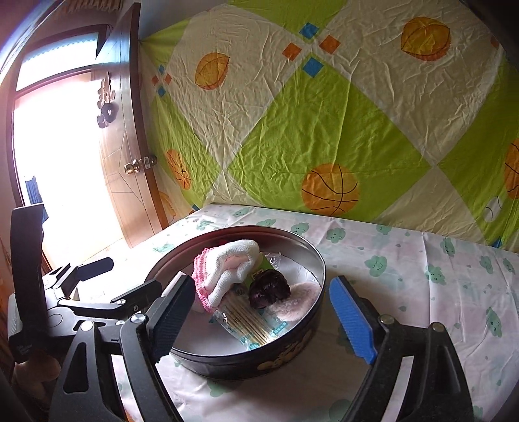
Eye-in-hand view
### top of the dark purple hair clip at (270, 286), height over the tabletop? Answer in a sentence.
It reaches 8.4 cm.

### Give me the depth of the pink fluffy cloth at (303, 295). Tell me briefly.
About 21.5 cm.

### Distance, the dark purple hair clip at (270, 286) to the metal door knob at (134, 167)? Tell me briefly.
About 83.3 cm.

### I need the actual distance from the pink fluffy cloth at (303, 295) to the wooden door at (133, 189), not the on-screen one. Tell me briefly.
Just about 99.5 cm.

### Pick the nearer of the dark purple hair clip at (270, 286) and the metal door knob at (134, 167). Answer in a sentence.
The dark purple hair clip is nearer.

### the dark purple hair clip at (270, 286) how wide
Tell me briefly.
Probably around 4.7 cm.

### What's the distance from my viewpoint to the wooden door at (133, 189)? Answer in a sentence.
Its depth is about 86.2 cm.

